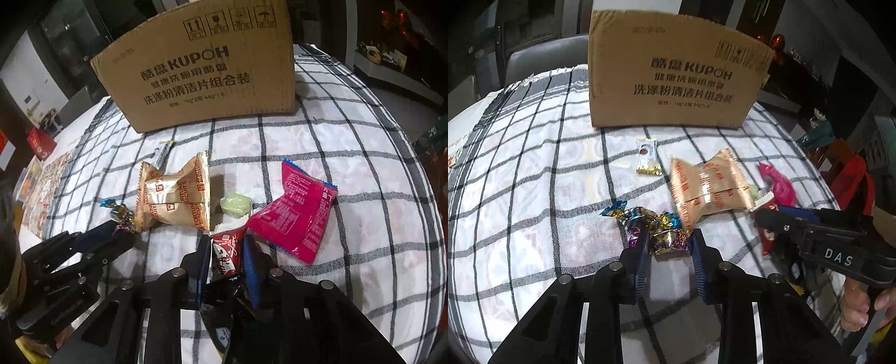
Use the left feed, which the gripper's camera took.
<question>So how long's the pale green sweet @ 235,206 in mm? Digits only.</question>
<answer>28</answer>
<question>Compute the depth of the pale green sweet @ 235,206 in camera coordinates. Measure in mm. Digits only.</question>
<answer>141</answer>
<question>The red-and-white wrapper @ 225,252 and the tan biscuit packet @ 173,199: which one is nearer to the camera?</question>
<answer>red-and-white wrapper</answer>
<question>the pale green sweet @ 235,206 how wide
Measure in mm. Digits only.</question>
<answer>20</answer>
<question>From this vantage point, how far off is the pink packet @ 294,216 in mm? Digits only.</question>
<answer>111</answer>
